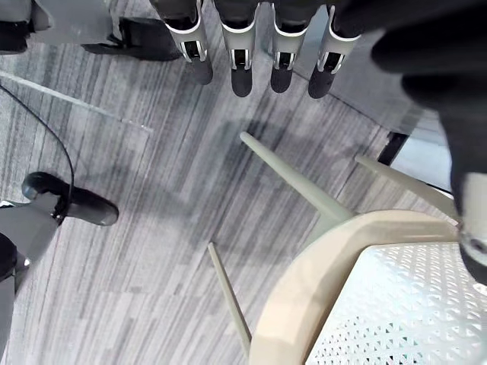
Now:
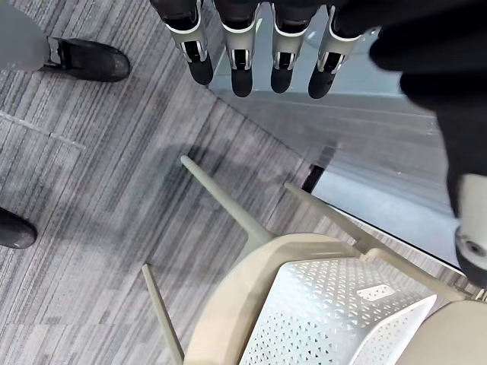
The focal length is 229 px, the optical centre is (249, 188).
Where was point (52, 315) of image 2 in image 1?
[135, 285]
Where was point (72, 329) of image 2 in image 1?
[152, 297]
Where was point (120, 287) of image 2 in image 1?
[190, 263]
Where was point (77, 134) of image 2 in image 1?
[145, 118]
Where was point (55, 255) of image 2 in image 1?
[134, 232]
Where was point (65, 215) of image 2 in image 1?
[140, 196]
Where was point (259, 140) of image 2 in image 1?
[325, 107]
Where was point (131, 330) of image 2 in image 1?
[201, 302]
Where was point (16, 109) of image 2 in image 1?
[91, 96]
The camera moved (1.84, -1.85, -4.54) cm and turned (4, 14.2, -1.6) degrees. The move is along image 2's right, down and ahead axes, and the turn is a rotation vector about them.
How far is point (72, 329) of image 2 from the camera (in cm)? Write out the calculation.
In image 1: (152, 297)
Lens distortion: small
Without the rotation = (152, 297) rotated by (-4, -14.2, 1.6) degrees = (65, 333)
Shift in x = 65 − 72 = -7 px, too small to triangulate
Depth ≈ 70.7 cm
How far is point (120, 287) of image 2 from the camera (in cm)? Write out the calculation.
In image 1: (190, 263)
Lens distortion: small
Without the rotation = (190, 263) rotated by (-4, -14.2, 1.6) degrees = (118, 288)
Shift in x = 118 − 120 = -2 px, too small to triangulate
Depth ≈ 73.4 cm
